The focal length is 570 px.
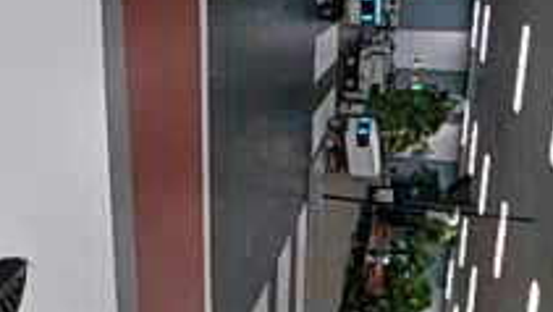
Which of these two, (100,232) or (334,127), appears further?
(334,127)

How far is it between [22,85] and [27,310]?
0.193m

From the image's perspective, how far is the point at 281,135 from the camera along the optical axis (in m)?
5.297

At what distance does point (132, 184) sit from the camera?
8.339 feet

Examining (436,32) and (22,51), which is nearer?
(22,51)

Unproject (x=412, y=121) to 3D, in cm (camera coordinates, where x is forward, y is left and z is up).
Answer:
(906.0, -215.0, 55.4)

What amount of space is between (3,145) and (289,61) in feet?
16.519

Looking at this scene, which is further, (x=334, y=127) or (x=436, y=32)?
(x=436, y=32)

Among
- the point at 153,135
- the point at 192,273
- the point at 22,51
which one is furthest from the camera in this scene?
the point at 192,273

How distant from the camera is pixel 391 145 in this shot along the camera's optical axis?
8987mm

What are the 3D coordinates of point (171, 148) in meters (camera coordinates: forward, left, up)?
(2.911, 0.540, 0.044)

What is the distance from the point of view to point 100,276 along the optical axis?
1.963ft

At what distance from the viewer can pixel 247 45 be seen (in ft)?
13.109

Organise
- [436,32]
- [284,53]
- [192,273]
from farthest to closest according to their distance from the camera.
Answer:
[436,32] > [284,53] > [192,273]

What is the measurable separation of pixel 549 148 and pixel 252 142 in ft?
12.933

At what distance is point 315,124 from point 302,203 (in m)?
1.078

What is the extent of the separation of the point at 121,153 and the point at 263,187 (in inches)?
96.52

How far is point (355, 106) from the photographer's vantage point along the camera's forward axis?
923.0 centimetres

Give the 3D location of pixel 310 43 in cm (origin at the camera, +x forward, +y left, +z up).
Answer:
(629.5, -37.7, 126.7)

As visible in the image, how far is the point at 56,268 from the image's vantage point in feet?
1.714

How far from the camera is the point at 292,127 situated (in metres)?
5.706

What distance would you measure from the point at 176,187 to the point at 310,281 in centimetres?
468.6

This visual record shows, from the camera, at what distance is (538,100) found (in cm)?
713.0
